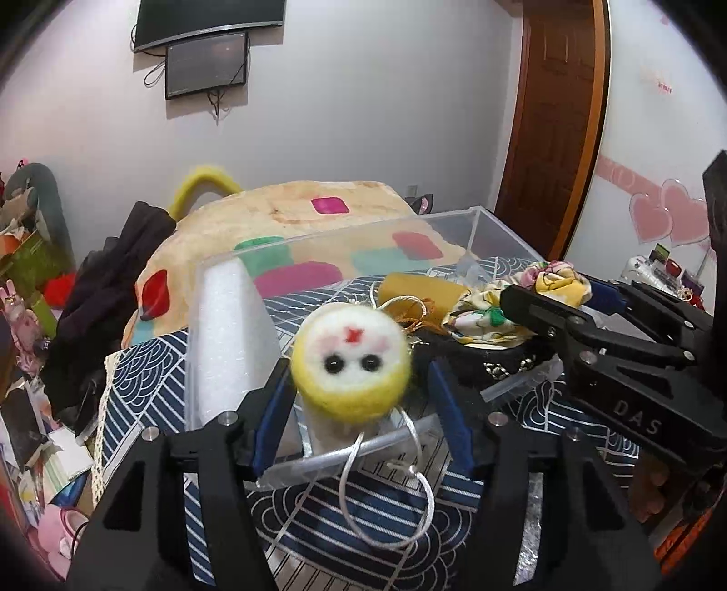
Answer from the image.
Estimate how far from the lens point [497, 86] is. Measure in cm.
148 cm

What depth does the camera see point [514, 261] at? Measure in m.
0.21 m

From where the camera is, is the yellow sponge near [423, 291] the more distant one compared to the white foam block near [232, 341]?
yes

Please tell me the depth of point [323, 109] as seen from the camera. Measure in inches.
48 in

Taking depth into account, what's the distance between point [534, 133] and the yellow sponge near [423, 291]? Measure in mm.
2113 mm

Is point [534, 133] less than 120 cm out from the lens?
no

